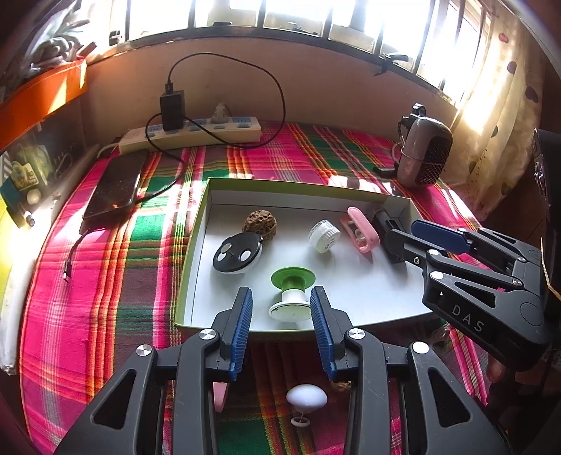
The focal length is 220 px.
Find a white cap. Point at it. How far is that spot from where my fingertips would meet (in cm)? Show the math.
Where the fingertips would meet: at (280, 294), depth ≈ 13.1 cm
White cap: at (324, 236), depth ≈ 18.6 cm
Ahead = object depth − fingertip depth = 18.6 − 13.1 = 5.5 cm
Right of the fingertips ≈ 3.9 cm
Down from the fingertips ≈ -3.6 cm
Total distance = √(ahead² + right² + down²) = √(5.5² + 3.9² + (-3.6)²) = 7.6 cm
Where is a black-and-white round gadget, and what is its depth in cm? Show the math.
Location: (238, 254)
Edges: (218, 271), (256, 233)
Apparent span = √((256 − 218)² + (271 − 233)²) = 54 px
Physical span ≈ 4.2 cm
Distance = focal length × physical span ÷ apparent span = 220 × 4.2 ÷ 54 = 17.1 cm
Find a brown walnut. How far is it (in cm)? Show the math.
Location: (260, 223)
Edges: (247, 217), (276, 230)
Apparent span = √((276 − 247)² + (230 − 217)²) = 32 px
Physical span ≈ 2.8 cm
Distance = focal length × physical span ÷ apparent span = 220 × 2.8 ÷ 32 = 19.2 cm
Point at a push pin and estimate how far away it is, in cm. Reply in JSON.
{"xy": [300, 420], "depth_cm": 10.4}
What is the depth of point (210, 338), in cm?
7.5
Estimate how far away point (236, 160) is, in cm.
29.6
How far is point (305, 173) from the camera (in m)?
0.300
